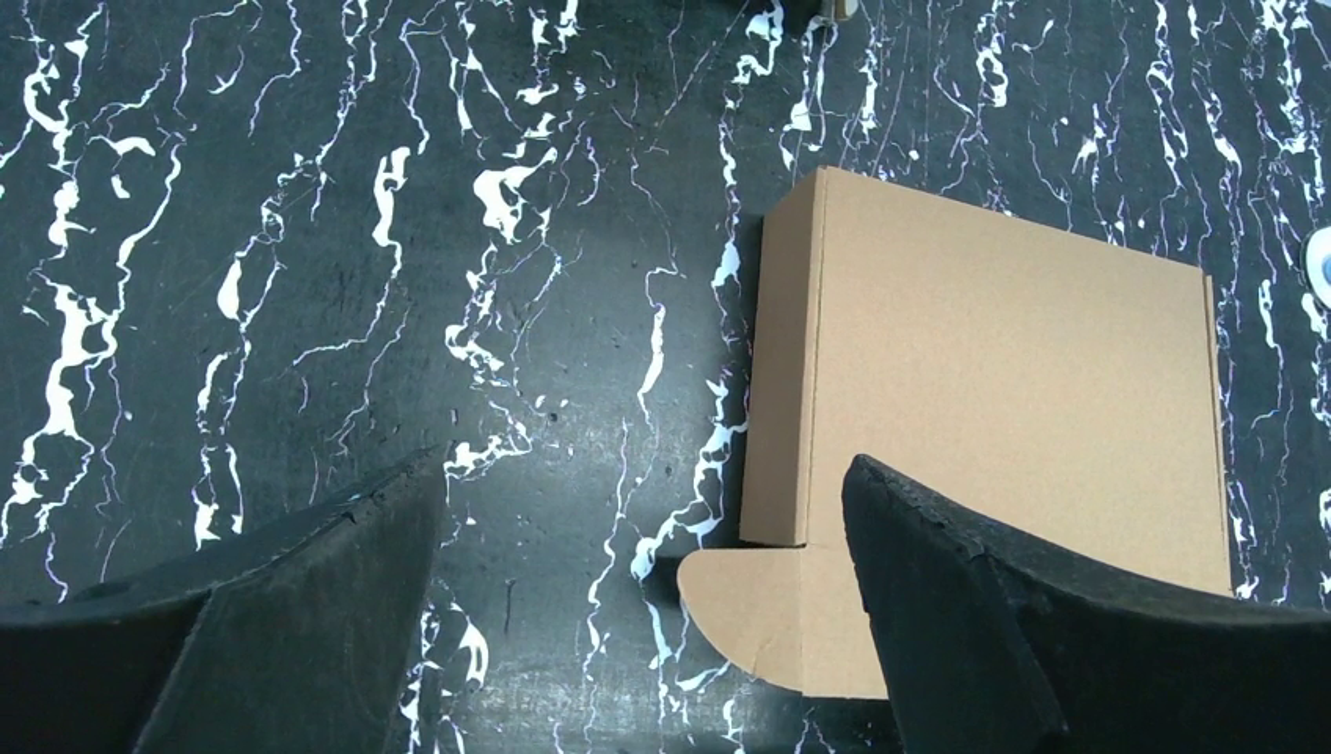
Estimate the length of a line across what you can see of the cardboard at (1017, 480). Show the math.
Real size ~ 26.8 cm
Endpoints: (750, 414), (1226, 532)
Apparent size = sqrt((1226 - 750)**2 + (532 - 414)**2) = 490 px
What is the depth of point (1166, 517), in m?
0.352
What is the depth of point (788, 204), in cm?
35.2
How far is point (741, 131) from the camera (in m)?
0.391
